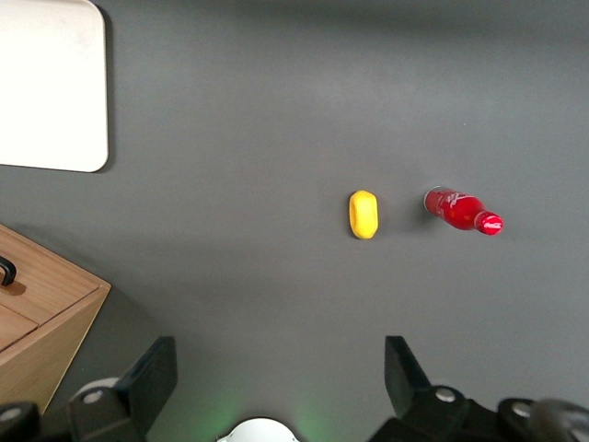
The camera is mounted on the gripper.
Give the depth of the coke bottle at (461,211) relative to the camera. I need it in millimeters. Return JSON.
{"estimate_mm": 486}
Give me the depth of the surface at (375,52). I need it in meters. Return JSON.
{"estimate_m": 0.562}
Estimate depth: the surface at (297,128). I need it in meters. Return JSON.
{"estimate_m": 0.586}
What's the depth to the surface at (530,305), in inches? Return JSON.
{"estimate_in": 25.9}
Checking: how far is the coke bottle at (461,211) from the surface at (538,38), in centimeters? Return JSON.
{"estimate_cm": 32.8}
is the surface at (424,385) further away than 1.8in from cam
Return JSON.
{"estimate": true}
